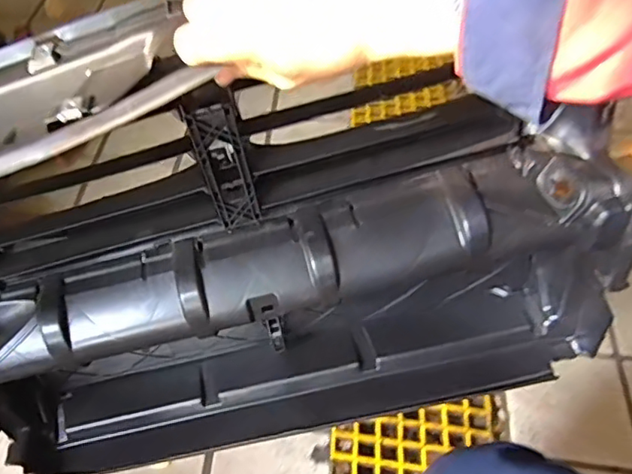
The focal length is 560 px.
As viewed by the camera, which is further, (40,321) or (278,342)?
(278,342)

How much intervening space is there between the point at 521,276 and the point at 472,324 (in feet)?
0.324

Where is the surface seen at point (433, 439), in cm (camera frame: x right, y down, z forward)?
(20.5, 37.1, 104.8)

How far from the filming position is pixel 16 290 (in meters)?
0.630

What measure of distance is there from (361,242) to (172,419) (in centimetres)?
40.7

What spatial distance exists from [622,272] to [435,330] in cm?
29.6

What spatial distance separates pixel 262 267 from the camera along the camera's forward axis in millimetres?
631

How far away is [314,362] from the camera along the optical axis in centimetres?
81.2

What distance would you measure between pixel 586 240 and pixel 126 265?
0.510 m

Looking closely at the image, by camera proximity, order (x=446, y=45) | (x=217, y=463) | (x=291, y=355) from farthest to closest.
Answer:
(x=217, y=463) > (x=291, y=355) > (x=446, y=45)

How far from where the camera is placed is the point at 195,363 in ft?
2.743

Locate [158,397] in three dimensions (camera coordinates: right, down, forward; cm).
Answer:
(-24.7, 24.8, 82.3)

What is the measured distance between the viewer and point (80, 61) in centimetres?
47.0

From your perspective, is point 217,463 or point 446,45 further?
point 217,463

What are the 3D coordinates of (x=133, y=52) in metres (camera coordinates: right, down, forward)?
(-0.163, -0.161, 0.479)

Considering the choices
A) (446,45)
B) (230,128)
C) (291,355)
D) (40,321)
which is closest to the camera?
(446,45)

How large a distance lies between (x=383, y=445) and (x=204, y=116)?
70.1 centimetres

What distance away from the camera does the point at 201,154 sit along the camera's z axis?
549mm

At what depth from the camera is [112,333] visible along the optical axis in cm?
62.3

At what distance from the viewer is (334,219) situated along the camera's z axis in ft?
2.119

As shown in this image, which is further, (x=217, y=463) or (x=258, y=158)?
(x=217, y=463)

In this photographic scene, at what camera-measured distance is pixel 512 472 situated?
0.422 m

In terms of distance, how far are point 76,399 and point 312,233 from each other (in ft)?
1.615
